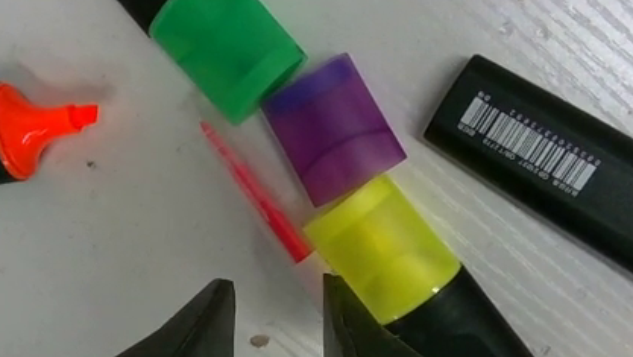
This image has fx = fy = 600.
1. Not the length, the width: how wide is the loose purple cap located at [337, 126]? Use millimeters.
26 mm
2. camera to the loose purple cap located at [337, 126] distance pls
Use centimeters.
14.4 cm
